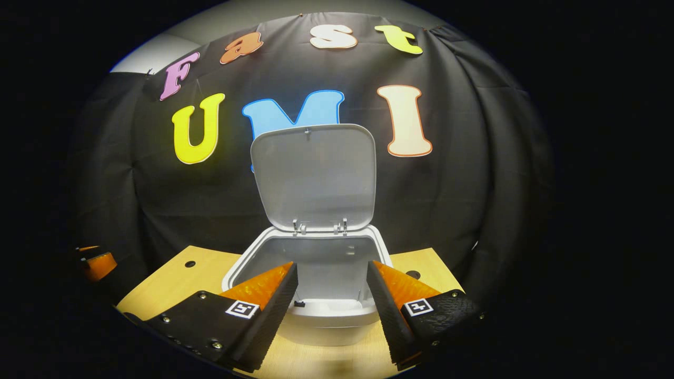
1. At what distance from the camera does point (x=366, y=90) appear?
approx. 45.3 cm
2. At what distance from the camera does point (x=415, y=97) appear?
approx. 45.4 cm
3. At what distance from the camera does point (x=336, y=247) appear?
approx. 31.0 cm
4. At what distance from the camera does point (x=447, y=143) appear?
approx. 49.9 cm
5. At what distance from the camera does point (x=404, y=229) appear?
approx. 59.2 cm
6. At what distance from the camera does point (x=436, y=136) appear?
approx. 49.4 cm
